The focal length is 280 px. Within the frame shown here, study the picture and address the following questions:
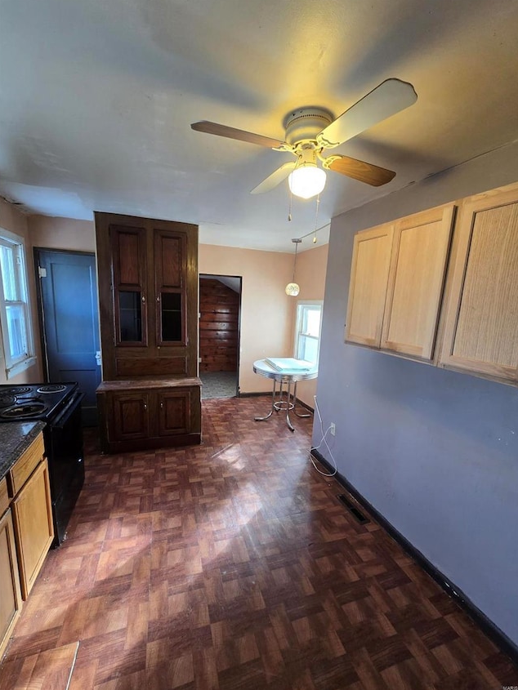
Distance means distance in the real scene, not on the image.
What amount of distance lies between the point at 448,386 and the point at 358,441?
3.22 feet

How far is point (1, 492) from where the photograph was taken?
46.4 inches

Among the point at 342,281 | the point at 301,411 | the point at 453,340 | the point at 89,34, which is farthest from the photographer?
the point at 301,411

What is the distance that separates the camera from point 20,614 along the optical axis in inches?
54.0

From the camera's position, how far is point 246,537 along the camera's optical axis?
75.6 inches

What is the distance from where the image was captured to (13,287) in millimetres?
2727

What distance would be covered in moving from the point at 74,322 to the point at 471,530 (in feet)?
12.9

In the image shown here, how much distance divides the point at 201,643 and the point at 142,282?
2.77 metres

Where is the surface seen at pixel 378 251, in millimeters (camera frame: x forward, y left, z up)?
(1663, -719, 565)

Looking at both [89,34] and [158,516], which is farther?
[158,516]

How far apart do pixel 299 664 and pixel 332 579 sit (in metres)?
0.47

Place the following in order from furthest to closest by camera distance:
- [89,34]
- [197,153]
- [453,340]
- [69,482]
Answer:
[69,482] > [197,153] > [453,340] > [89,34]

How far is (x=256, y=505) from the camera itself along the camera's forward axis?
2.23 meters

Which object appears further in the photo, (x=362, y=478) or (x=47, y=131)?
(x=362, y=478)

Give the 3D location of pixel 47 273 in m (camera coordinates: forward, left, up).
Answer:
(3.09, 2.35, 0.79)

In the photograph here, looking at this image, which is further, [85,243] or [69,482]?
[85,243]

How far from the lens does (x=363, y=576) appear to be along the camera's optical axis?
169 cm

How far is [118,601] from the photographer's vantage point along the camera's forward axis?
1480mm

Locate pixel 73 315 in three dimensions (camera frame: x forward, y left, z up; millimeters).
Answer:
(3222, 2147, 344)

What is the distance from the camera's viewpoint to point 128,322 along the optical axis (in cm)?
297

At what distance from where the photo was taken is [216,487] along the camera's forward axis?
95.9 inches

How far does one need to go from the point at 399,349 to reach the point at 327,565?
1.42 meters

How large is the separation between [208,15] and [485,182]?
1.48 m
